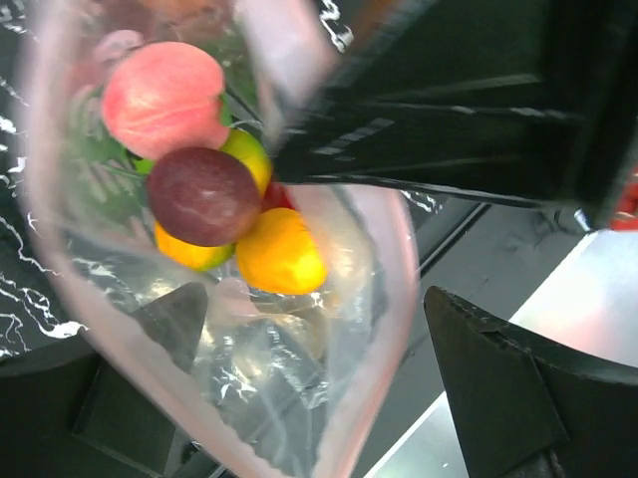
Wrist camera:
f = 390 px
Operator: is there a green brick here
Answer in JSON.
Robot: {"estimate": false}
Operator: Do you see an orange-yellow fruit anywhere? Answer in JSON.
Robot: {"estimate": true}
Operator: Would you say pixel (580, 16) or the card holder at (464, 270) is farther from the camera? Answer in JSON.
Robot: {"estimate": null}
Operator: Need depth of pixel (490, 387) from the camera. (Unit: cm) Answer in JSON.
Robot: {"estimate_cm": 9.7}
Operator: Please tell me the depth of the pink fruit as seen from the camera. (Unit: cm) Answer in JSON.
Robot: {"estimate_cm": 22.1}
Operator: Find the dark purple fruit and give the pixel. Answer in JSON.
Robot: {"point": [204, 194]}
